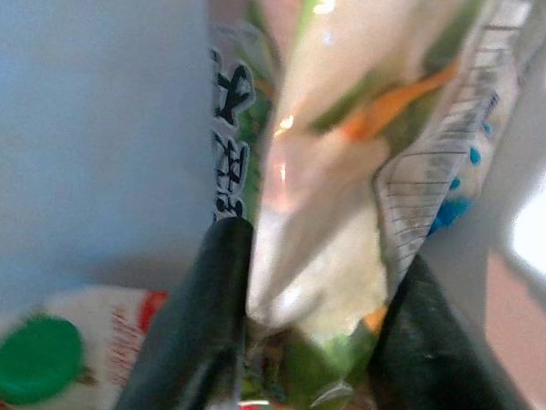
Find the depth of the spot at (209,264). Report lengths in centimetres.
7

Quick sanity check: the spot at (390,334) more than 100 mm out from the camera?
no

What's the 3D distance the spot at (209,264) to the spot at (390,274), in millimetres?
31

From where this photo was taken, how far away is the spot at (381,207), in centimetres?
6

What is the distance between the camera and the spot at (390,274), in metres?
0.06

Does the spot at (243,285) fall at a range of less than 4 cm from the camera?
no

